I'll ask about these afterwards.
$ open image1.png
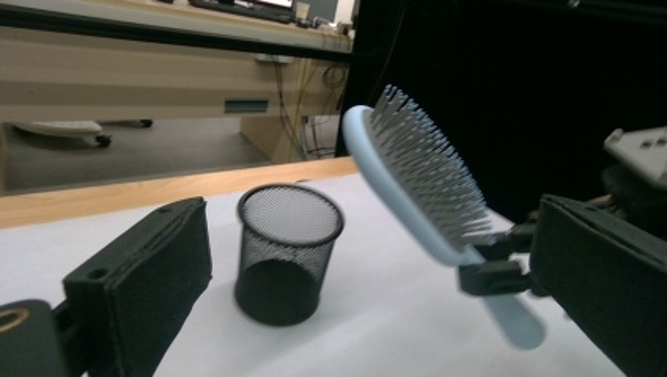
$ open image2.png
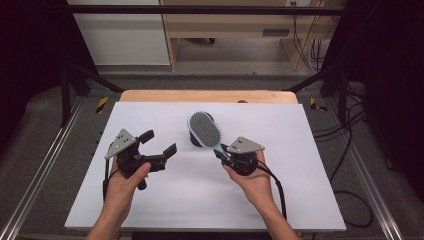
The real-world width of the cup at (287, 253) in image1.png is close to 7.2 centimeters.
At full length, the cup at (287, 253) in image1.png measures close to 12.7 centimeters.
